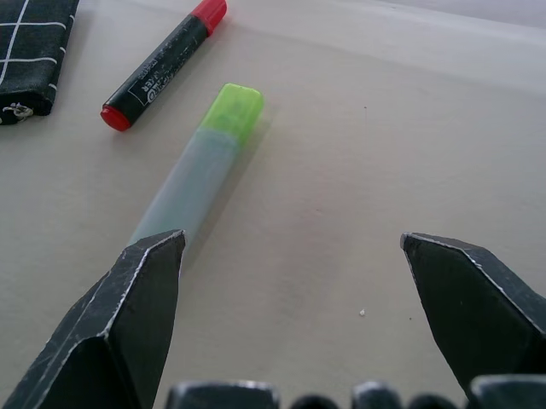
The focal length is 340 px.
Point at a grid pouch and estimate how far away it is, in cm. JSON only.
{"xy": [35, 25], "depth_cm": 23.8}
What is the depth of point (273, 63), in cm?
20.9
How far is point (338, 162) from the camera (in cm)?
17.3
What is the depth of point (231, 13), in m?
0.242
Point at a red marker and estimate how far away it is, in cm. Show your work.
Pixel: (130, 101)
Endpoints: (154, 51), (177, 72)
Size in pixels = sqrt((177 - 154)^2 + (72 - 51)^2) = 31 px
Physical size ≈ 1.8 cm
Depth = focal length * physical size / size in pixels = 340 * 1.8 / 31 = 19.7 cm
